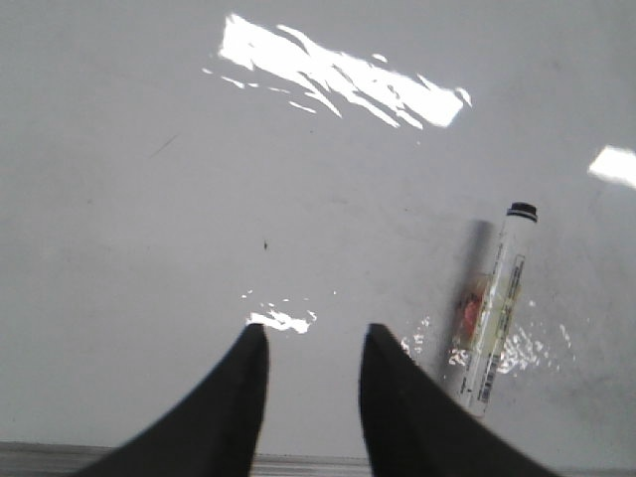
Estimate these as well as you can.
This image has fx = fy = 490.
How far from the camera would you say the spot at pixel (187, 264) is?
21.5 centimetres.
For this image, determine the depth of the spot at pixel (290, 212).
23.3 centimetres.
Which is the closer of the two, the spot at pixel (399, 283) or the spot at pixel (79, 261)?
The spot at pixel (79, 261).
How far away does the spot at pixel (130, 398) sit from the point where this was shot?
20.4 centimetres.
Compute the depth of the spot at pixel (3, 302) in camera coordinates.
18.9 centimetres.
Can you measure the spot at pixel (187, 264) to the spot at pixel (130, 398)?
5.9 centimetres.
